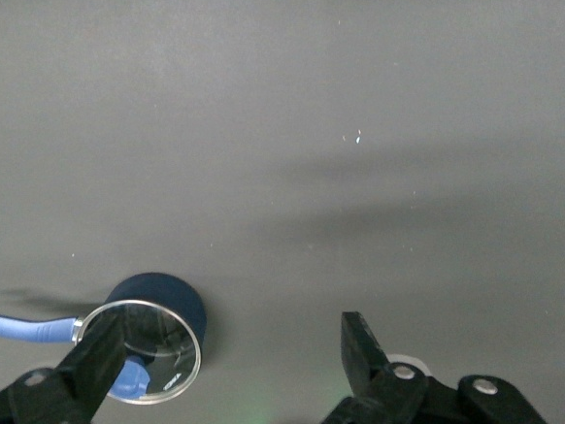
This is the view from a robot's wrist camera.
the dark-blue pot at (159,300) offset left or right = Left: 4.9 in
